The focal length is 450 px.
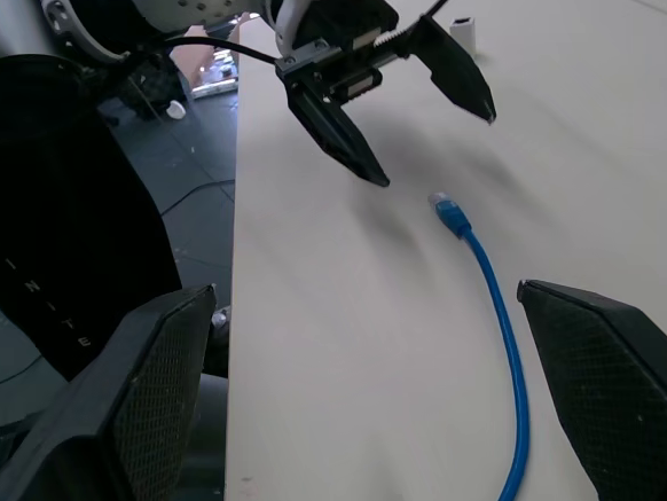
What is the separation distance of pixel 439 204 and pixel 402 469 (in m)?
0.154

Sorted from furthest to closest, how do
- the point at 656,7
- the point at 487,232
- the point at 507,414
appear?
the point at 656,7
the point at 487,232
the point at 507,414

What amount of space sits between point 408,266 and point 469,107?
0.103 m

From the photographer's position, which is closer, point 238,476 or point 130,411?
point 130,411

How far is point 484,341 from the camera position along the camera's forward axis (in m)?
0.220

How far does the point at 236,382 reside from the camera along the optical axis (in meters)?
0.236

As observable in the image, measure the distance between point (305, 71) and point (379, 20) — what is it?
5.1 centimetres

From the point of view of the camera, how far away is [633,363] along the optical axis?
6.6 centimetres

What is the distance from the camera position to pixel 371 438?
199mm

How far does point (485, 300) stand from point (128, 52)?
0.893ft

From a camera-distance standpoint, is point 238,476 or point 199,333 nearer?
point 199,333

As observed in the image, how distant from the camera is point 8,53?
26.1cm

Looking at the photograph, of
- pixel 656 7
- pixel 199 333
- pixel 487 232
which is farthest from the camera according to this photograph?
pixel 656 7

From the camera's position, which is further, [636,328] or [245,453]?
[245,453]

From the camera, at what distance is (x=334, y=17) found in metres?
0.250

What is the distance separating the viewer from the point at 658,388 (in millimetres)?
61

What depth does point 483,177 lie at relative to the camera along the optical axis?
303 mm

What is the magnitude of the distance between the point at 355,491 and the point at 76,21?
30.4 cm

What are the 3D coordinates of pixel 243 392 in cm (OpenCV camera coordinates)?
(-4.6, 7.3, 23.1)

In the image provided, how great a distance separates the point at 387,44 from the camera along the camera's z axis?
0.910ft

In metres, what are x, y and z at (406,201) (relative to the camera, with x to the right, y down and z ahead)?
(0.048, -0.033, 0.304)

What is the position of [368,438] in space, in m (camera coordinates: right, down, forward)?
(0.015, 0.083, 0.199)

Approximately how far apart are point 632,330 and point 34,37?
1.096 ft
